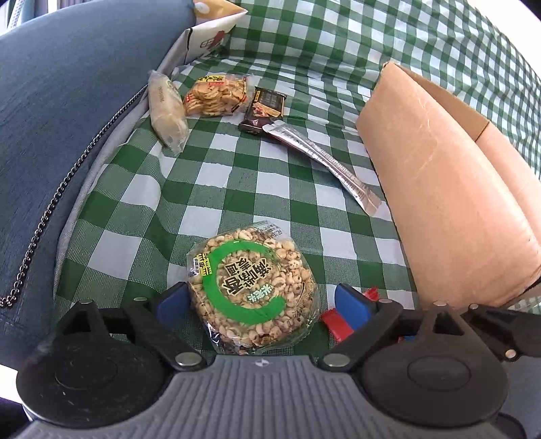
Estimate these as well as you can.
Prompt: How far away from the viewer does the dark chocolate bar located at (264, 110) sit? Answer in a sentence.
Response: The range from the camera to the dark chocolate bar located at (264, 110) is 30.8 centimetres.

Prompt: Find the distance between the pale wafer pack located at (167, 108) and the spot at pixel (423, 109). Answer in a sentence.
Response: The actual distance between the pale wafer pack located at (167, 108) and the spot at pixel (423, 109) is close to 27.2 centimetres.

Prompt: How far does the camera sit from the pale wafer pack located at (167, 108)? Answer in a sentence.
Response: The pale wafer pack located at (167, 108) lies at roughly 22.7 centimetres from the camera.

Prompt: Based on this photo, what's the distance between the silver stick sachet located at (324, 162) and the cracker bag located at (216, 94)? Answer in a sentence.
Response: The direct distance between the silver stick sachet located at (324, 162) and the cracker bag located at (216, 94) works out to 15.4 centimetres.

